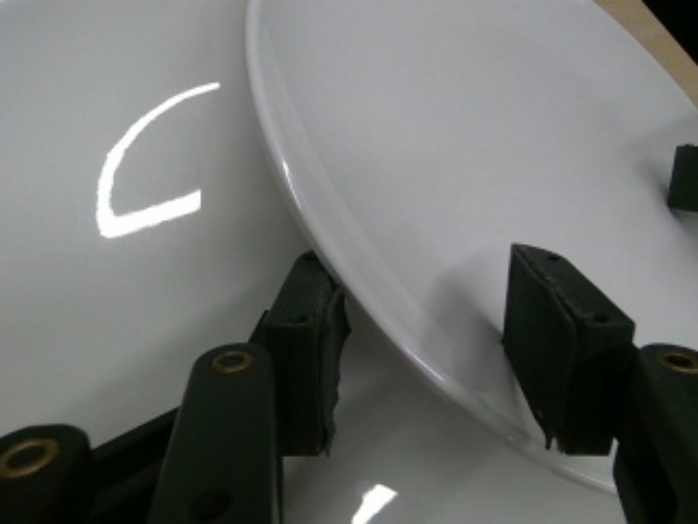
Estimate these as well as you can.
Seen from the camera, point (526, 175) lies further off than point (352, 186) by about 5.4 cm.
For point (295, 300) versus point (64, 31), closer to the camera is point (295, 300).
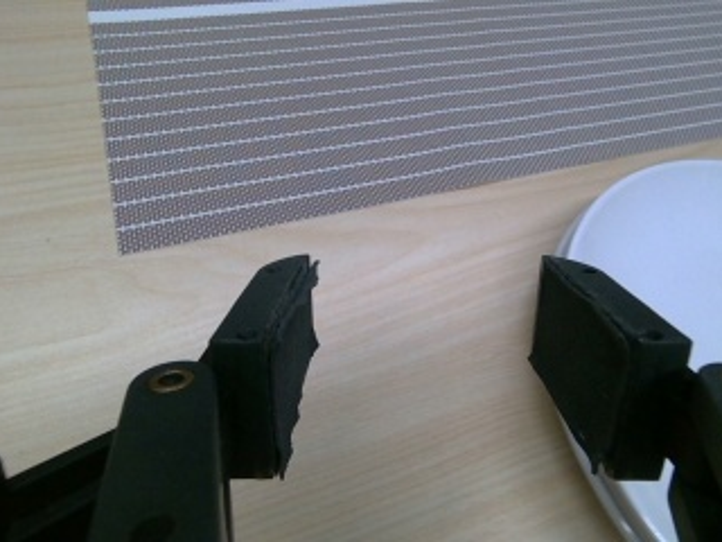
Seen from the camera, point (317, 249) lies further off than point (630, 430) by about 13.2 cm.
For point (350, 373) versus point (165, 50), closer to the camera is point (350, 373).
